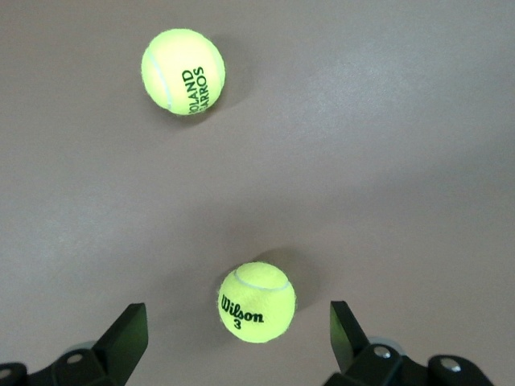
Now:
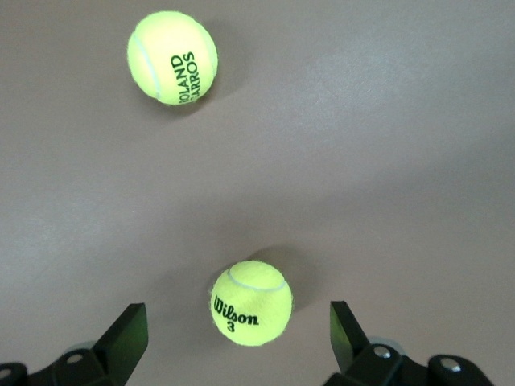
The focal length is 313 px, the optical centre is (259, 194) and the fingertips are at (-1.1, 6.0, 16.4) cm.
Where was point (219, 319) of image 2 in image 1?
[226, 317]
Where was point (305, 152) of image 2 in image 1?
[307, 158]
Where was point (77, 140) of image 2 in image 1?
[92, 147]
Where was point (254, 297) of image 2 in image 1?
[259, 296]
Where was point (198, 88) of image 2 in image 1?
[207, 99]
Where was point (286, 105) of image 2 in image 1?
[289, 114]
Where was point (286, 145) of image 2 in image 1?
[290, 152]
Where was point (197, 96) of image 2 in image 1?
[206, 106]
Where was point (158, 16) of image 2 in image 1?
[170, 33]
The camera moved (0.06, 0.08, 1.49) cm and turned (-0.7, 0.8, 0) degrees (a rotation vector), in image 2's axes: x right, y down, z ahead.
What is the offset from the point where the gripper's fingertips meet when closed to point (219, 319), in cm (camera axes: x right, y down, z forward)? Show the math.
Same point in image 1: (226, 317)
Lens distortion: small
With the camera's turn undone = (226, 317) rotated by (0.7, -0.8, 0) degrees = (222, 313)
Shift in y = 313 - 319 = -6 px, too small to triangulate
Estimated depth ≈ 24.1 cm
Right of the camera = (x - centre x) * depth / focal length = (219 - 259) * 24.1 / 313 = -3.1 cm
Down from the camera = (y - centre y) * depth / focal length = (319 - 194) * 24.1 / 313 = 9.6 cm
Offset = (right, down, depth) - fingertips = (-3.1, 9.6, 24.1) - (-1.1, 6.0, 16.4) = (-2.0, 3.6, 7.7) cm
Between the fingers? no
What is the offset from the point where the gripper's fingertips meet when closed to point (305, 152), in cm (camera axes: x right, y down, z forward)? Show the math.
Same point in image 1: (307, 158)
Lens distortion: small
With the camera's turn undone = (307, 158) rotated by (0.7, -0.8, 0) degrees = (303, 154)
Shift in x = 303 - 305 = -2 px, too small to triangulate
Estimated depth ≈ 27.9 cm
Right of the camera = (x - centre x) * depth / focal length = (305 - 259) * 27.9 / 313 = 4.1 cm
Down from the camera = (y - centre y) * depth / focal length = (152 - 194) * 27.9 / 313 = -3.7 cm
Offset = (right, down, depth) - fingertips = (4.1, -3.7, 27.9) - (-1.1, 6.0, 16.4) = (5.2, -9.7, 11.5) cm
Between the fingers? no
